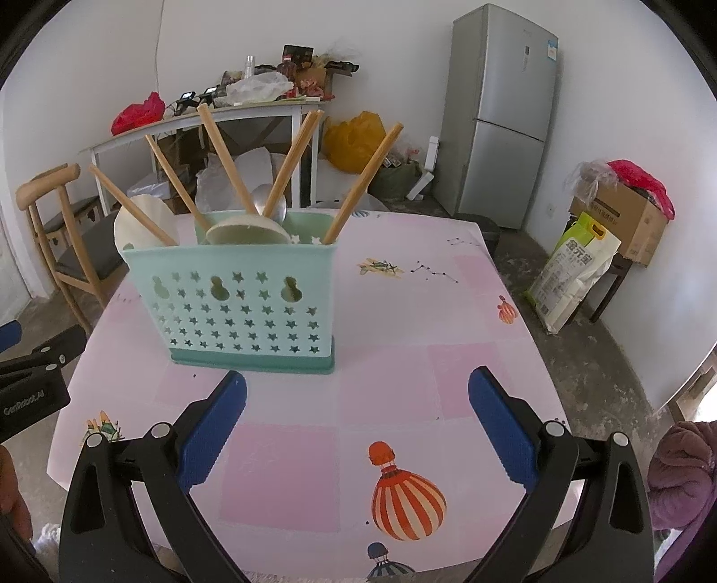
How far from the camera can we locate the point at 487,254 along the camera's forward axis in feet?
1.64

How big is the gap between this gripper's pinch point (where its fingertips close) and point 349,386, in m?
0.14

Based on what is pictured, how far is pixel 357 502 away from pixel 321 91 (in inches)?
74.78

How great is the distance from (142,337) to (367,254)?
36.0cm

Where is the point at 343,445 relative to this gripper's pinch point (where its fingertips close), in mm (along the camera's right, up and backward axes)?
(-11, -91, -83)

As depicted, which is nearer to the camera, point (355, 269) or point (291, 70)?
point (355, 269)

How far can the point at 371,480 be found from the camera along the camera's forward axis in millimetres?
188

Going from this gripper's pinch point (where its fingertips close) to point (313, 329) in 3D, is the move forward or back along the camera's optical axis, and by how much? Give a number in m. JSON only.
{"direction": "forward", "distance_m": 0.104}

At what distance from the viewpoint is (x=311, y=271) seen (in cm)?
19.3

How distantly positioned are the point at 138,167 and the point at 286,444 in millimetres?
2286

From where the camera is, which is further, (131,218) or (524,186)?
(524,186)

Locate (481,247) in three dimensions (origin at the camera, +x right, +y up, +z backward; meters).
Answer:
(0.258, 0.100, -0.516)

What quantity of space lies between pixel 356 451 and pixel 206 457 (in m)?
0.17

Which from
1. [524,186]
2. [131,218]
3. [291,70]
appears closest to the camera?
[131,218]

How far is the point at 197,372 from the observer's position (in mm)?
250

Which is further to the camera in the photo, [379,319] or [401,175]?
[401,175]

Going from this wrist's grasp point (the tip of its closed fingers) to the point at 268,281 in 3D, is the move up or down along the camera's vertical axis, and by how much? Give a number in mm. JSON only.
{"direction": "up", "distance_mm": 48}

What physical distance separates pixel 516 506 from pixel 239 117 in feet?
3.85

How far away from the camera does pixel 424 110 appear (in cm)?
173.7

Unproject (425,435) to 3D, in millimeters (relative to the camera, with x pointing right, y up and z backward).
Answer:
(63, -125, -223)

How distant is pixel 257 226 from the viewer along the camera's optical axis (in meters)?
0.16

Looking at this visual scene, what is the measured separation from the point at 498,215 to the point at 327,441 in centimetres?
195.6

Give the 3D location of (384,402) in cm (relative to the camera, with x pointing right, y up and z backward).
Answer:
(2.8, -10.1, -24.9)

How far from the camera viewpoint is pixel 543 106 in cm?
117.4

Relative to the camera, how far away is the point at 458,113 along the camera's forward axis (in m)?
1.52

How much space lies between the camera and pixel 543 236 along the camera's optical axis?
162.8 centimetres

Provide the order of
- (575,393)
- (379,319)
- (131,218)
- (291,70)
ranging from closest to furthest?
(131,218) < (379,319) < (575,393) < (291,70)
